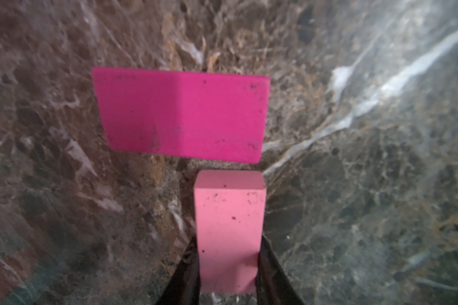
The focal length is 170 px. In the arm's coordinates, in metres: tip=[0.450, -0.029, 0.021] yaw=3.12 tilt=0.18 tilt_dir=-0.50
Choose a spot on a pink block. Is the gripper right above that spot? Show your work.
Pink block: pixel (228, 224)
Going straight down, the gripper lands at: (228, 244)
Offset right in the image ≈ 0.001 m
Offset up in the image ≈ 0.027 m
Image right, in the arm's axes = (cos(yaw), sin(yaw)) = (cos(3.12), sin(3.12)) = (-1.000, 0.022)
Image up, in the arm's axes = (-sin(yaw), cos(yaw)) = (-0.022, -1.000)
Move = offset right × image right + offset up × image up = 0.001 × (-1.000, 0.022) + 0.027 × (-0.022, -1.000) = (-0.002, -0.027) m
New position = tip + move = (0.450, -0.029) + (-0.002, -0.027) = (0.448, -0.056) m
Distance to move = √((-0.002)² + (-0.027)²) = 0.027 m
Lined up (within 0.02 m)? 0.027 ≥ 0.02, so no
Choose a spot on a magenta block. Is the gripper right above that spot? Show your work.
Magenta block: pixel (182, 116)
Going straight down, the gripper lands at: (228, 244)
Offset right in the image ≈ -0.015 m
Offset up in the image ≈ 0.070 m
Image right, in the arm's axes = (cos(yaw), sin(yaw)) = (cos(3.12), sin(3.12)) = (-1.000, 0.022)
Image up, in the arm's axes = (-sin(yaw), cos(yaw)) = (-0.022, -1.000)
Move = offset right × image right + offset up × image up = -0.015 × (-1.000, 0.022) + 0.070 × (-0.022, -1.000) = (0.013, -0.070) m
New position = tip + move = (0.450, -0.029) + (0.013, -0.070) = (0.463, -0.099) m
Distance to move = √(0.013² + (-0.070)²) = 0.071 m
Lined up (within 0.02 m)? 0.071 ≥ 0.02, so no
